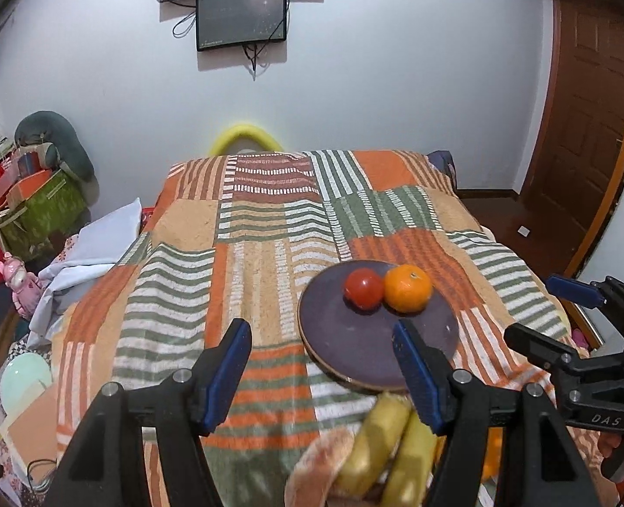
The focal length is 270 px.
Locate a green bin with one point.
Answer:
[39,201]

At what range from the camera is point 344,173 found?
1.879ft

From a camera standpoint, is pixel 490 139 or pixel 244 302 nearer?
pixel 244 302

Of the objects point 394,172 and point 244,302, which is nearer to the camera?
point 244,302

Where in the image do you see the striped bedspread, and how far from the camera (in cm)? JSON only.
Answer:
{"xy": [257, 257], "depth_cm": 39.8}

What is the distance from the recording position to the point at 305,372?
0.254 m

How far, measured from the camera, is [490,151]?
1.501m

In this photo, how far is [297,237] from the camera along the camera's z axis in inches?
16.79

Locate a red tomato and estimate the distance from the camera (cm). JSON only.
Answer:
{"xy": [364, 288], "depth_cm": 30.2}

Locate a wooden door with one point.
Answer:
(590, 104)

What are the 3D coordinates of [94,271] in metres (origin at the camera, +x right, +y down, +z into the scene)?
(-0.496, 0.041, 0.455)

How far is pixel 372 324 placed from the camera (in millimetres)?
305

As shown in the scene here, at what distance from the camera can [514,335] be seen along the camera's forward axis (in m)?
0.123

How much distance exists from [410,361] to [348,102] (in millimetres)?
1369

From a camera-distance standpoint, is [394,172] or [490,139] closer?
[394,172]

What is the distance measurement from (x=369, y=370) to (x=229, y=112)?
1257 mm

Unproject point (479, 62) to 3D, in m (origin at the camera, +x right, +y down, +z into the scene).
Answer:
(0.998, -1.167, 1.059)

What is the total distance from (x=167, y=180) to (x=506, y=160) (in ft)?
7.185

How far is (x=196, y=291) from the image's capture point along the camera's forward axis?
1.094 ft

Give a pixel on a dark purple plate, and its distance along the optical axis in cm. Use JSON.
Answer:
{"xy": [357, 347], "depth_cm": 27.5}

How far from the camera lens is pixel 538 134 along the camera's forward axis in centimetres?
133.4

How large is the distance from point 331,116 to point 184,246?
1117 millimetres
